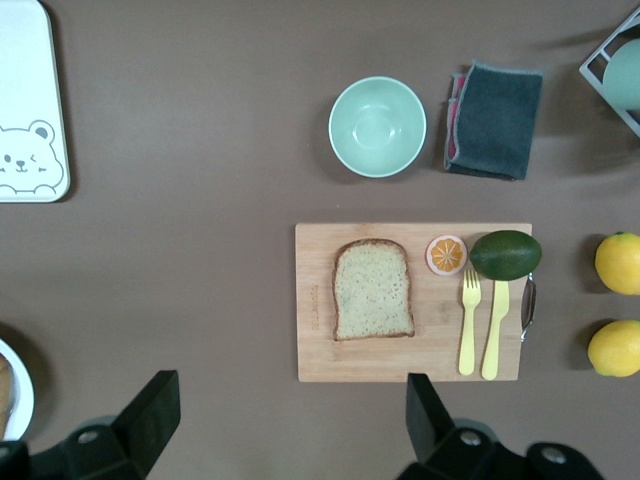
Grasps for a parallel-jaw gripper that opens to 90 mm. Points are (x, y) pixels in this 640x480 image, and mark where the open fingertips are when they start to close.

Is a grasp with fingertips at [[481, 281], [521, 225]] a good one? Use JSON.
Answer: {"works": true}

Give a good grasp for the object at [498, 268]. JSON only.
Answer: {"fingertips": [[500, 223], [501, 284]]}

